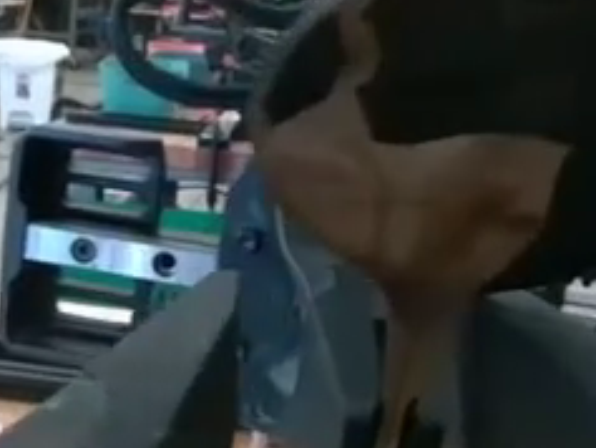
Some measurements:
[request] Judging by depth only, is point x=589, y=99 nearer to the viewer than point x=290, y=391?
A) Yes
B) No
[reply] A) Yes
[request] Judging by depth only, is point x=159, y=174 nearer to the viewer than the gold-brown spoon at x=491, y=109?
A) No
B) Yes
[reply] A) No
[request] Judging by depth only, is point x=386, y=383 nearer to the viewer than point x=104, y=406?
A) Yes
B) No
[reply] B) No
